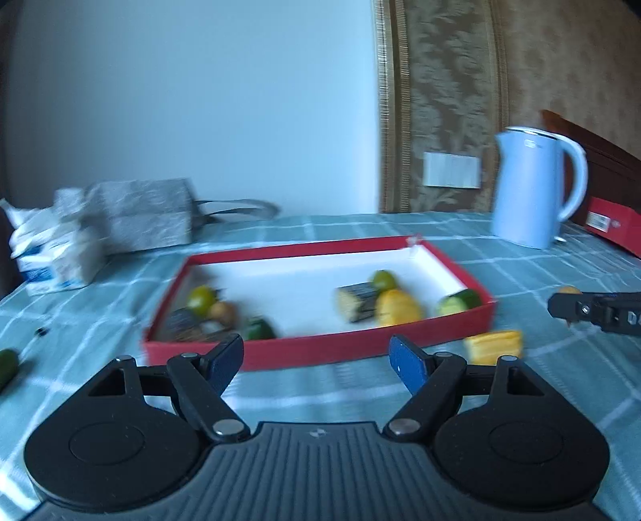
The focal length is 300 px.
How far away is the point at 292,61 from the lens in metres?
0.632

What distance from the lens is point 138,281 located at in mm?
370

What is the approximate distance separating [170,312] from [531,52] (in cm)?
125.0

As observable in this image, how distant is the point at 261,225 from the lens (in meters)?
0.593

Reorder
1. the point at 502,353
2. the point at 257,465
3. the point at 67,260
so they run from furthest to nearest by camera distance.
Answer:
the point at 67,260 → the point at 502,353 → the point at 257,465

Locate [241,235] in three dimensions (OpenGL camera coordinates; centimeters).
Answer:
(-13.8, 5.9, -53.5)

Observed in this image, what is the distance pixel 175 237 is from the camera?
473mm

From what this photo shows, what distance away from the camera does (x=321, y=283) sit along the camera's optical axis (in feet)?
1.175

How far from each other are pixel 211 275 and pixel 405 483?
0.365 metres

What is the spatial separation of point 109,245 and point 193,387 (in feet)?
1.646

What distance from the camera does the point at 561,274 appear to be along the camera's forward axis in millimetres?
368

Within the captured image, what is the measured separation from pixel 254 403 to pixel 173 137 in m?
0.728

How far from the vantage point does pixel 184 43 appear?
1.879 ft

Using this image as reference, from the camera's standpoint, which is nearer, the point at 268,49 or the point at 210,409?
the point at 210,409

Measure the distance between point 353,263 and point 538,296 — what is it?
0.260 m

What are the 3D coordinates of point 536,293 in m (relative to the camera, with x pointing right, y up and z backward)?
(0.292, -0.035, -0.322)

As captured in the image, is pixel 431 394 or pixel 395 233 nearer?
pixel 431 394

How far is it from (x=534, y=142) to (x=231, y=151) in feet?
2.284

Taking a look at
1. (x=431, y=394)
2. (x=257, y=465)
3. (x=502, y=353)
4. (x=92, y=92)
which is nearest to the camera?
(x=257, y=465)

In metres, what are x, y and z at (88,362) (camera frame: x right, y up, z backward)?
(-0.221, -0.092, -0.216)

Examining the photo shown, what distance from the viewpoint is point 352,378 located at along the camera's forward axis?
22.2 cm

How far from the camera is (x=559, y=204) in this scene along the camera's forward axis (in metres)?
0.454

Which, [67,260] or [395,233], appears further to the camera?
[395,233]
